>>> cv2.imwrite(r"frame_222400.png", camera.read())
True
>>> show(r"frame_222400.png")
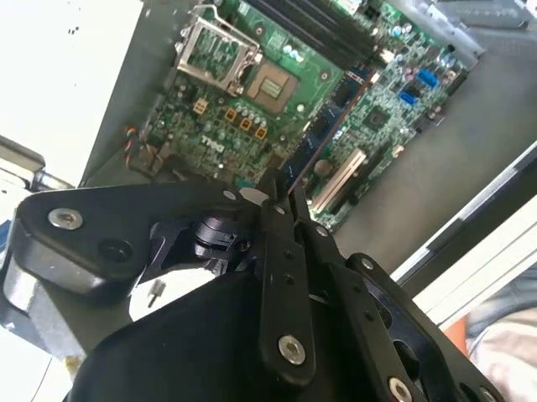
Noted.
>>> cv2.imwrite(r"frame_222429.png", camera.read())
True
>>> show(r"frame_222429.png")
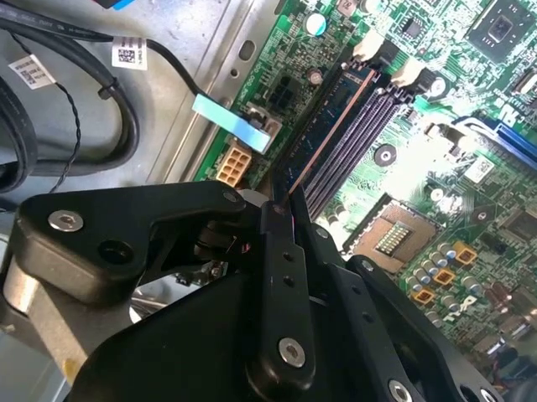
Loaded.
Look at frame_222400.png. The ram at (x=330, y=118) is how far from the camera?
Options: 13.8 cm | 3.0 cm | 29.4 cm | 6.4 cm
13.8 cm
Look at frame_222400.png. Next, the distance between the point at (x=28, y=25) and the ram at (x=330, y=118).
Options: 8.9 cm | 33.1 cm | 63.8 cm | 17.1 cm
17.1 cm
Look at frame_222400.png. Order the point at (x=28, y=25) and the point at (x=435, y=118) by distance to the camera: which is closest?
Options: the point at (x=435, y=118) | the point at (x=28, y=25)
the point at (x=28, y=25)
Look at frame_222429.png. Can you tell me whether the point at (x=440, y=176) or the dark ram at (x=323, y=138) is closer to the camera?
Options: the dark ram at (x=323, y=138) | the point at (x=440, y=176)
the dark ram at (x=323, y=138)
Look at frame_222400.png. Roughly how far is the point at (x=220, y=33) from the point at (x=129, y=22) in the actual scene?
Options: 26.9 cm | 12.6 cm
12.6 cm
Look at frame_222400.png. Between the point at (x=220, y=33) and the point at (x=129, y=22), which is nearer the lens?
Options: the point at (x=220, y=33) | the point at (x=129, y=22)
the point at (x=129, y=22)
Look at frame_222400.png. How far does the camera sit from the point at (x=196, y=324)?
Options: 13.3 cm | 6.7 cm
6.7 cm
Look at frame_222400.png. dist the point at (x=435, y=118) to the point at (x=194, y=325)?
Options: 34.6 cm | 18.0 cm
34.6 cm
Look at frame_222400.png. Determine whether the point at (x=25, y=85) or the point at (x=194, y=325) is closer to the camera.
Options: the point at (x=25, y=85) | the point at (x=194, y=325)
the point at (x=194, y=325)
